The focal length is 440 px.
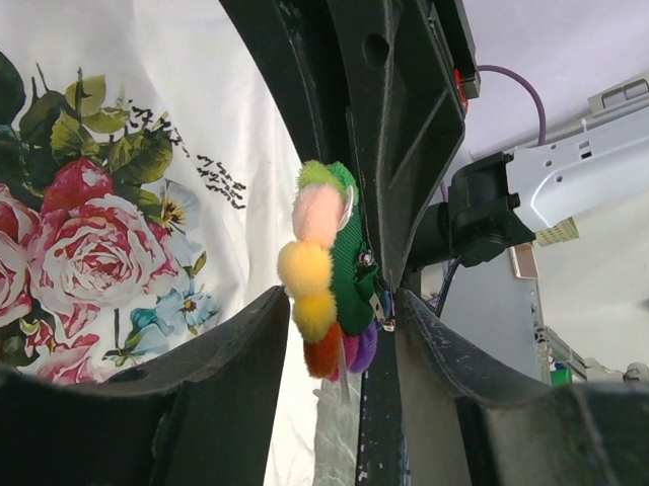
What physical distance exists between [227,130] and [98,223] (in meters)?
0.128

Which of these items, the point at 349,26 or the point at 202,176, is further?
the point at 202,176

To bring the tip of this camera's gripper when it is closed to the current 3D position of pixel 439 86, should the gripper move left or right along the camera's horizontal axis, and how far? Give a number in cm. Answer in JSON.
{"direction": "right", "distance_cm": 3.8}

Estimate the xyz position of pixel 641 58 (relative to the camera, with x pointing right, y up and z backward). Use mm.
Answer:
(434, 254, -562)

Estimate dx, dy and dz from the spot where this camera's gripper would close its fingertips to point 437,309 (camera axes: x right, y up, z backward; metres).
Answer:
(0.131, -0.062, -0.370)

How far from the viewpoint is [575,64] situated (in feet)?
1.922

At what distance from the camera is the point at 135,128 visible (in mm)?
284

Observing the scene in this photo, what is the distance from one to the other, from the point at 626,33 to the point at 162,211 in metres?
0.606

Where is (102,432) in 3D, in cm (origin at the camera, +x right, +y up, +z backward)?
(-2.5, -2.1, -5.0)

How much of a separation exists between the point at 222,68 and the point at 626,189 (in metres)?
0.337

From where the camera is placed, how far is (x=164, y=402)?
0.059 meters

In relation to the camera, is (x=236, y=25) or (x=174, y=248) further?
(x=174, y=248)

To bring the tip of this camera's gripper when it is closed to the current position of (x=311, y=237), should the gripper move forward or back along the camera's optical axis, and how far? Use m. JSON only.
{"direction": "back", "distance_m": 0.029}

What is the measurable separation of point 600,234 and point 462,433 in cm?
168.4

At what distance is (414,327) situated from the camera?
4.08 inches

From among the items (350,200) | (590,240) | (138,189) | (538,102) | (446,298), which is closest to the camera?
(350,200)

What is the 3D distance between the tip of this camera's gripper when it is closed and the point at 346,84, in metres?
0.079

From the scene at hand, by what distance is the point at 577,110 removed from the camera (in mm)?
658

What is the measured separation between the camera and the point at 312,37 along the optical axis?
0.492 ft

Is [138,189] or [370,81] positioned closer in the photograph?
[370,81]

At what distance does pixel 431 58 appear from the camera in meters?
0.154

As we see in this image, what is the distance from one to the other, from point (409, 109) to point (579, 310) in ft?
7.840

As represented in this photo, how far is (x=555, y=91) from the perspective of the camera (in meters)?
0.632

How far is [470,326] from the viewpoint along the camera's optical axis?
587 mm

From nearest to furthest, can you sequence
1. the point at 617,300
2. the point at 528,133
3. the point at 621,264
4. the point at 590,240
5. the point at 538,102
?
the point at 538,102 → the point at 528,133 → the point at 590,240 → the point at 621,264 → the point at 617,300

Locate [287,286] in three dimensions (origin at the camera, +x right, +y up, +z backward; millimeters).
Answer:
(-10, -12, -119)

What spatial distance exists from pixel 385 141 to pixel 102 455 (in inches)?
4.75
